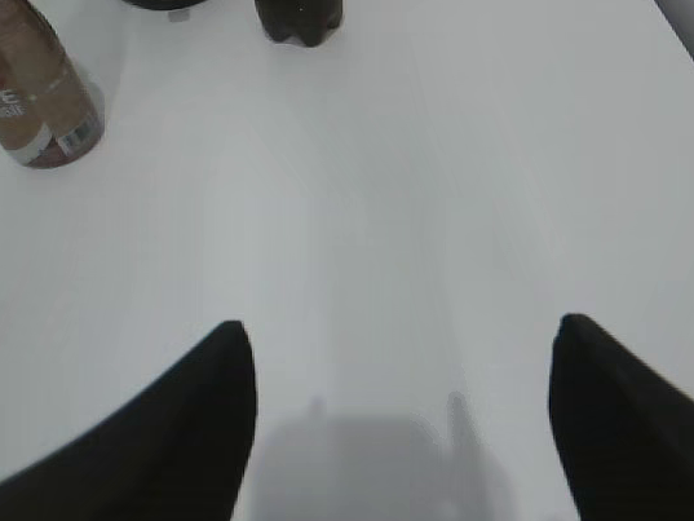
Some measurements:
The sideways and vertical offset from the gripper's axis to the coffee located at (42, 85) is 183 millimetres to the left and 8 millimetres up.
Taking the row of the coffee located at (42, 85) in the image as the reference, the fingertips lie below it.
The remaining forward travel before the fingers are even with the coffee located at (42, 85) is 237 millimetres.
